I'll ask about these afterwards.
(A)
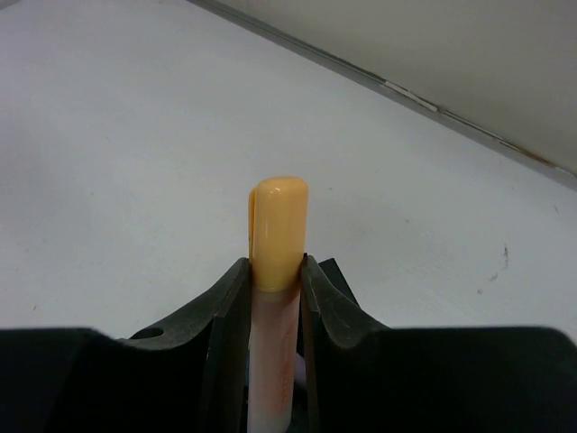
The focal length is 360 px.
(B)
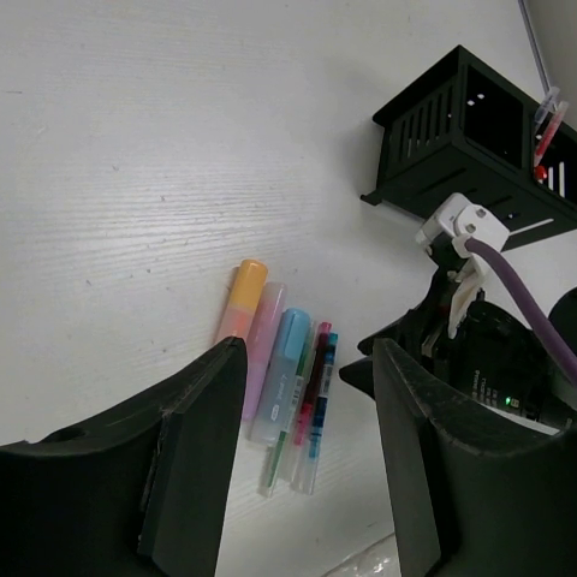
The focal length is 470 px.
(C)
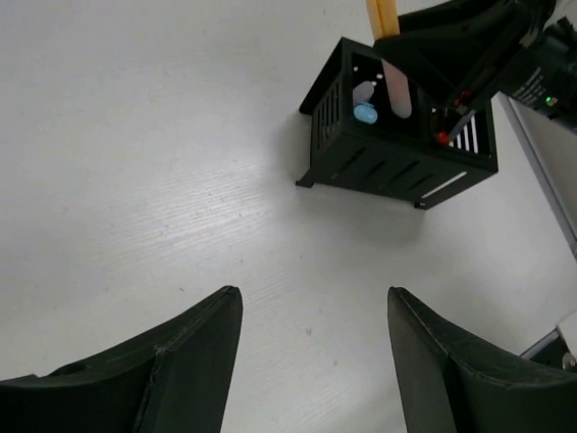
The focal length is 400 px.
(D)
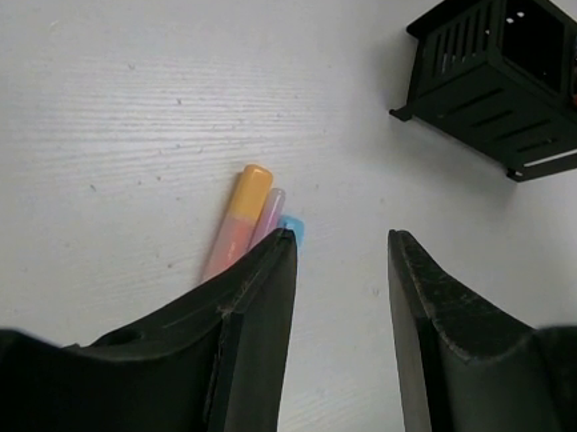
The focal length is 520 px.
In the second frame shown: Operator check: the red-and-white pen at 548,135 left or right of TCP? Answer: right
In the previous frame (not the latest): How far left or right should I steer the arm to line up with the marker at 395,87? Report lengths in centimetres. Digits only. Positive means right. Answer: 7
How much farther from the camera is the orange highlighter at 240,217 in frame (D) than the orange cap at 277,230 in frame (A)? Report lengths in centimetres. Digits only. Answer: 26
